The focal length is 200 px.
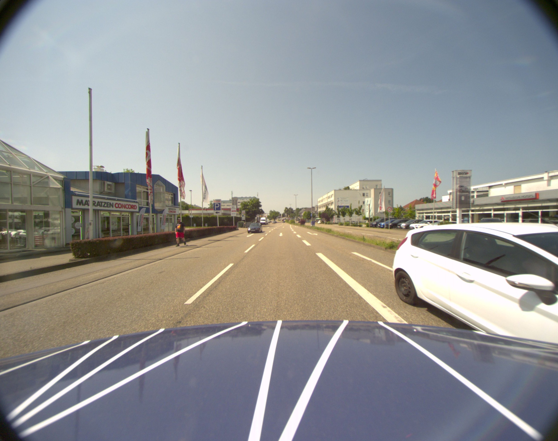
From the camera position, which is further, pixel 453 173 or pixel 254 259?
pixel 453 173

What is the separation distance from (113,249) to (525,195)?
35.2 m

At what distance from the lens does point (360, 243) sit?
12.0 meters

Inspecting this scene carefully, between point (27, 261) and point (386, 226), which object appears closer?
point (27, 261)

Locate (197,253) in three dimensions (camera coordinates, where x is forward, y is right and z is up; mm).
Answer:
(10571, -4458, -1680)

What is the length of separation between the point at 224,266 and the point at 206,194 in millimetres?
14453

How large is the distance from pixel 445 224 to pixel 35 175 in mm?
33385

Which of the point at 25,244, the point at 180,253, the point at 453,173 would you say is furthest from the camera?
the point at 453,173

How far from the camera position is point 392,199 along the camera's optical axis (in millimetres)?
79571

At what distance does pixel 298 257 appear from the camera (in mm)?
8819

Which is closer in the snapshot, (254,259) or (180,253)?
(254,259)

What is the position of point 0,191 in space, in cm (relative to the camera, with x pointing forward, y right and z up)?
(1313, -1869, 211)

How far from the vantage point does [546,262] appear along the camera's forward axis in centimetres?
234

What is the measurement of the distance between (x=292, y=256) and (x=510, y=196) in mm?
28476

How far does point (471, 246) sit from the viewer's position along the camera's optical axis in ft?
8.29

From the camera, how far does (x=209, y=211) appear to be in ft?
176

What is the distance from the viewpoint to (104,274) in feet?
21.7

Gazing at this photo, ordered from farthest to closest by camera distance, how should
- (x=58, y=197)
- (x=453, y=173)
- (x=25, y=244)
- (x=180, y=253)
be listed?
1. (x=453, y=173)
2. (x=58, y=197)
3. (x=25, y=244)
4. (x=180, y=253)

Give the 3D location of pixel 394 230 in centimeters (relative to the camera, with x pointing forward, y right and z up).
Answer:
(2804, 1630, -111)

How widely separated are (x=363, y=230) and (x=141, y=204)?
1148 inches

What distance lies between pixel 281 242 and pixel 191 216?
38939 millimetres

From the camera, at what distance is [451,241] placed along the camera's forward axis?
2.78 m

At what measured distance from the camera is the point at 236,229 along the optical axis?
3386cm
